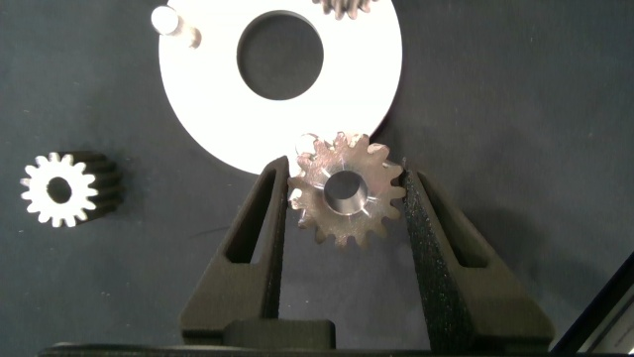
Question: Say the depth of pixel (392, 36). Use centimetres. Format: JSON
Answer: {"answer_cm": 17.4}

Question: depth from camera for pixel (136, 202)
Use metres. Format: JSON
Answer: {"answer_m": 0.197}

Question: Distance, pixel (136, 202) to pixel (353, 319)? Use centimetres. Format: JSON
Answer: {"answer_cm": 15.4}

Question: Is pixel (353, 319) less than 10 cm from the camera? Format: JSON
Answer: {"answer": false}

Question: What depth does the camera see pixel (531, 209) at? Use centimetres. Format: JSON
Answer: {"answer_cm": 19.6}

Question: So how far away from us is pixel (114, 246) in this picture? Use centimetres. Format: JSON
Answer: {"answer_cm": 20.0}

